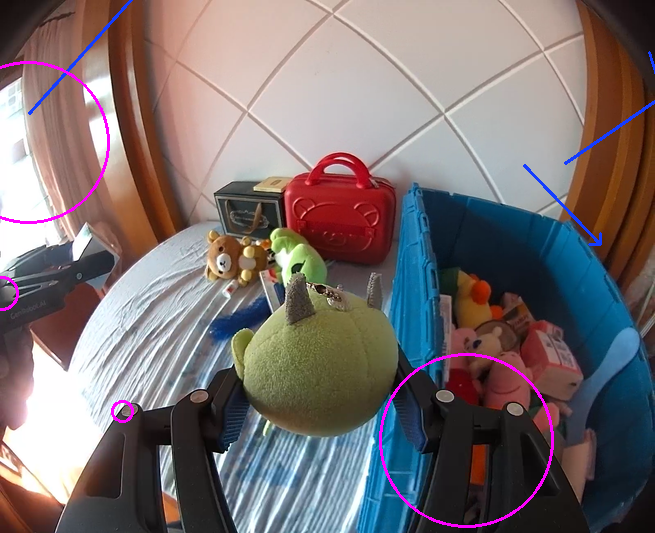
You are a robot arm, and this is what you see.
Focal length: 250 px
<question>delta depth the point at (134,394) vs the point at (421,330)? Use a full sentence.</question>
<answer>In this image, the point at (134,394) is behind the point at (421,330) by roughly 0.224 metres.</answer>
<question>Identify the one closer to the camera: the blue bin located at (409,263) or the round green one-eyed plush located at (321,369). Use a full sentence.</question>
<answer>Between the blue bin located at (409,263) and the round green one-eyed plush located at (321,369), the one that comes first in depth is the round green one-eyed plush.</answer>
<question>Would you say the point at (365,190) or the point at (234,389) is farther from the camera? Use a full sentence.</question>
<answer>When the point at (365,190) and the point at (234,389) are compared by camera distance, the farther is the point at (365,190).</answer>
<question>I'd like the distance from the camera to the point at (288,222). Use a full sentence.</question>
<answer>In this image, the depth of the point at (288,222) is roughly 0.691 metres.</answer>
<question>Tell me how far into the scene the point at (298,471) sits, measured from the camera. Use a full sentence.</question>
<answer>Relative to the camera, the point at (298,471) sits at a depth of 0.344 metres.</answer>
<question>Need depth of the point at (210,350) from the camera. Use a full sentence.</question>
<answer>By my estimate, the point at (210,350) is 0.536 metres from the camera.</answer>
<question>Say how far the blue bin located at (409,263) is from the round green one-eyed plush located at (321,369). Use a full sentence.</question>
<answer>The segment joining the blue bin located at (409,263) and the round green one-eyed plush located at (321,369) has a length of 0.247 metres.</answer>
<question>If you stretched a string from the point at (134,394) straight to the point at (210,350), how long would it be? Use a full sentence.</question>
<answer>The real-world distance between the point at (134,394) and the point at (210,350) is approximately 0.237 metres.</answer>
